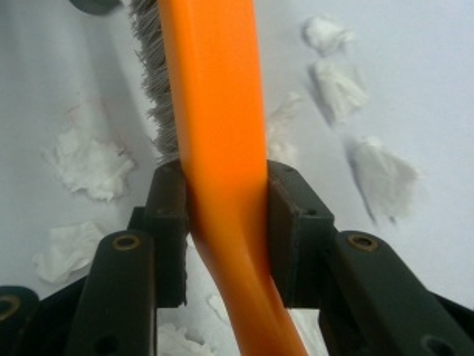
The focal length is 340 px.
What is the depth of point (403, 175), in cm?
20.5
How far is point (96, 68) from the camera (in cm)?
23.0
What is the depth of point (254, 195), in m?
0.092
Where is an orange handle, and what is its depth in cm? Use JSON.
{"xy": [206, 11], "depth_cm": 8.3}
